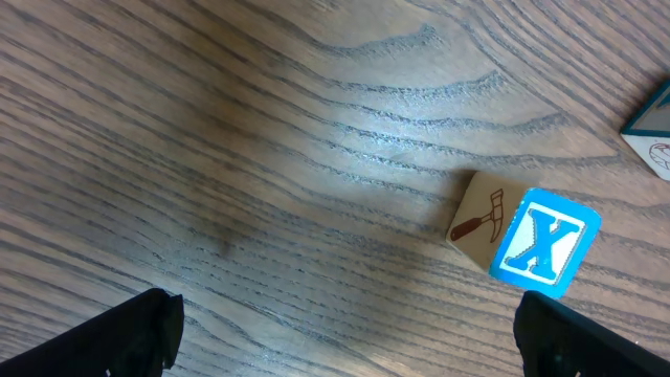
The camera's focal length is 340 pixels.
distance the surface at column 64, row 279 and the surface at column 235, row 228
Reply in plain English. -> Measured point to point, the surface at column 64, row 279 and the surface at column 235, row 228 are 6.2cm apart.
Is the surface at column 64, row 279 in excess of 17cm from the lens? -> No
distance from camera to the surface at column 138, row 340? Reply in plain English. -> Seen from the camera, the surface at column 138, row 340 lies at a depth of 8.5cm.
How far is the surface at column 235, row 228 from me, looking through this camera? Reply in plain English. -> The image puts the surface at column 235, row 228 at a depth of 12.3cm.
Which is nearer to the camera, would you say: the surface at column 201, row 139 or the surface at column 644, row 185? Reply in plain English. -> Comparing the surface at column 201, row 139 with the surface at column 644, row 185, the nearer to the camera is the surface at column 201, row 139.
